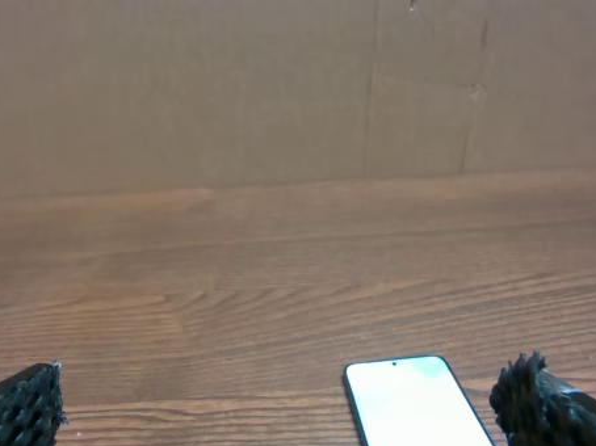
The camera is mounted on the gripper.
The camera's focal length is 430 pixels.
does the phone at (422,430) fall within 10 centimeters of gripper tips No
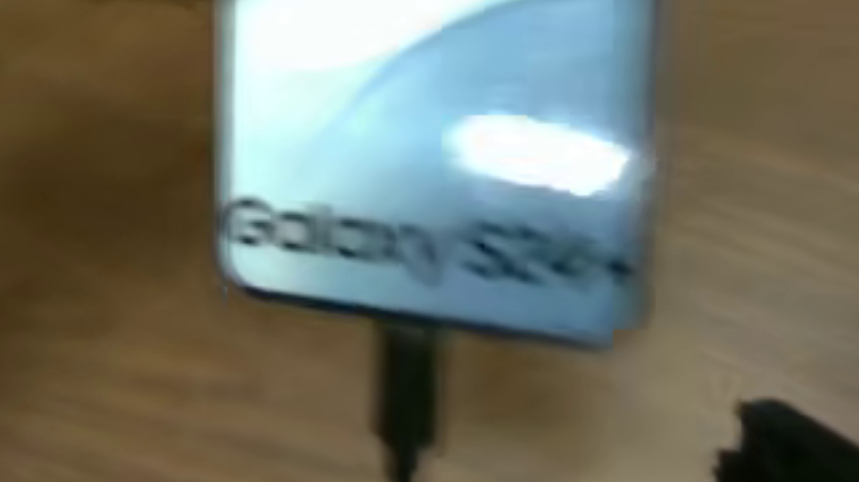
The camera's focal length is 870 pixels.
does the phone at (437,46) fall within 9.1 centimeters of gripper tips Yes
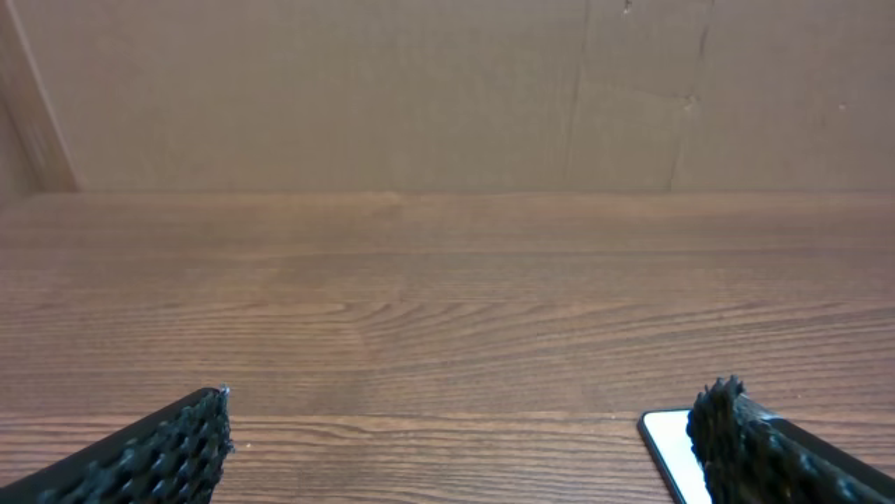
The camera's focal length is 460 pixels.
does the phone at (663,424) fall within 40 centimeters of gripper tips Yes
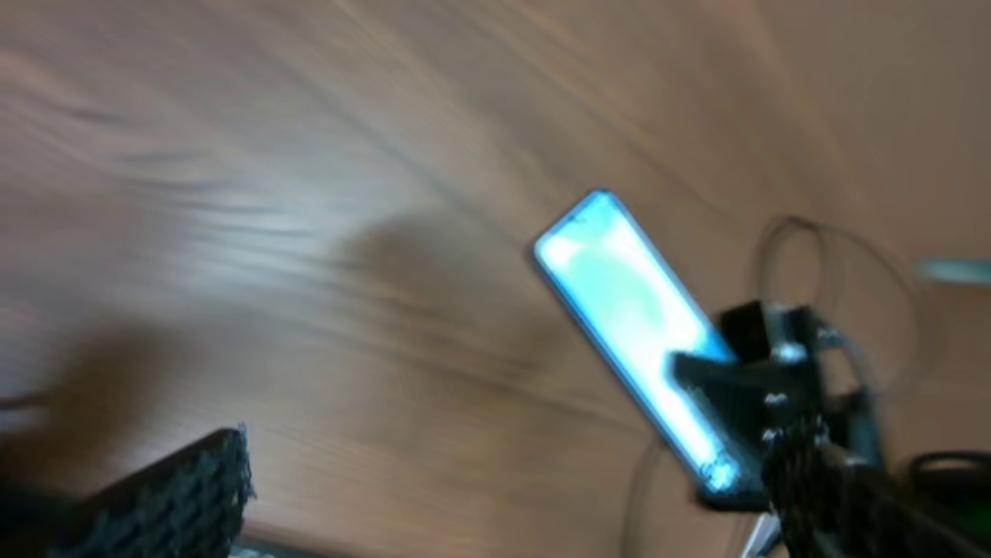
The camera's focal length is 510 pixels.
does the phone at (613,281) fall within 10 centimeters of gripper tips No
